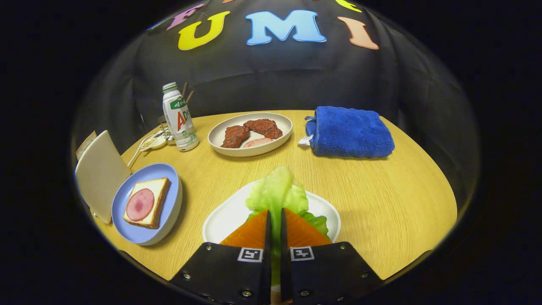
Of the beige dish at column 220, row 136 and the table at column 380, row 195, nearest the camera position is the table.
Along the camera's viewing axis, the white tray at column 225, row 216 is 16.1 centimeters out.
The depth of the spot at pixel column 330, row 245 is 6.5 centimeters.
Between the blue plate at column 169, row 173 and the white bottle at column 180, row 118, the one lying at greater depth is the white bottle.
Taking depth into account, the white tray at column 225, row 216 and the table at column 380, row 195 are 24.2 centimeters apart.
